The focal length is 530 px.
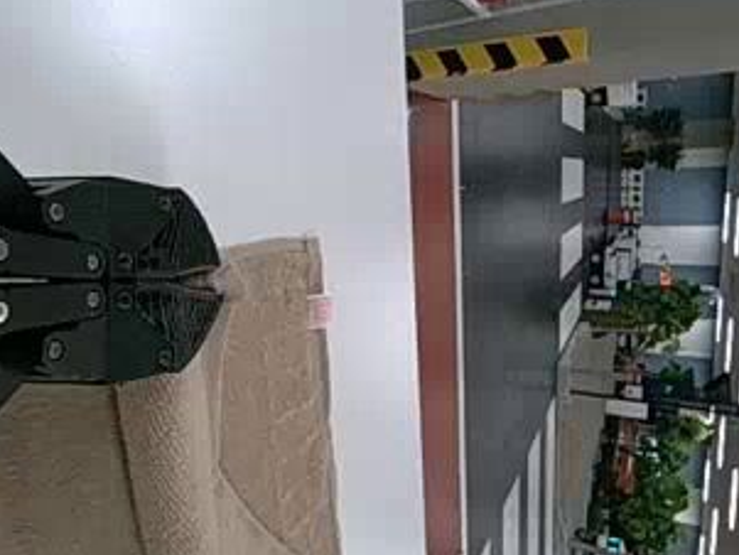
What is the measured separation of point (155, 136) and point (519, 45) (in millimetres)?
1857

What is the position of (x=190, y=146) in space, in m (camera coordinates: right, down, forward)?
(-0.107, -0.079, 0.324)

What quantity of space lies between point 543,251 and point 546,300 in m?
0.565

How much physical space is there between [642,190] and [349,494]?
1271.6 cm

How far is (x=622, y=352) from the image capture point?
28.893 feet

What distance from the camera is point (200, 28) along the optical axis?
0.327 metres

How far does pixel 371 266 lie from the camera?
1.661 feet

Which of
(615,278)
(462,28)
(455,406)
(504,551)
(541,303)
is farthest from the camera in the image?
(615,278)

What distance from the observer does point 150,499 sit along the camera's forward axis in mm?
269

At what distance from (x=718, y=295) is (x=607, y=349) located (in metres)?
3.462

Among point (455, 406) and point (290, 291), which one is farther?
point (455, 406)

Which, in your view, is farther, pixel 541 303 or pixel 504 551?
pixel 541 303

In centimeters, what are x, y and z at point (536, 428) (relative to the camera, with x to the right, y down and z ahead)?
(173.3, 156.6, 540.9)

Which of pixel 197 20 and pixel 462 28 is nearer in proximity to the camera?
pixel 197 20

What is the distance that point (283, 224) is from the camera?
398 millimetres

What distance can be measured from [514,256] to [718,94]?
30.930 feet

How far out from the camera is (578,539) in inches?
288.60

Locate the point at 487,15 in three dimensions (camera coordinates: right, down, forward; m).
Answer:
(0.416, -0.921, 1.849)

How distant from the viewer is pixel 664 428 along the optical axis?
1075.2 cm

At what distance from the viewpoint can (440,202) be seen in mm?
2879

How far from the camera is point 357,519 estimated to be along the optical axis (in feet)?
1.628

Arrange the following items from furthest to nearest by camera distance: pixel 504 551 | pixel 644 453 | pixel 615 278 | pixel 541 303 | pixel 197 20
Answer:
pixel 644 453
pixel 615 278
pixel 541 303
pixel 504 551
pixel 197 20

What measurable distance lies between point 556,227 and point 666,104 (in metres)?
7.447
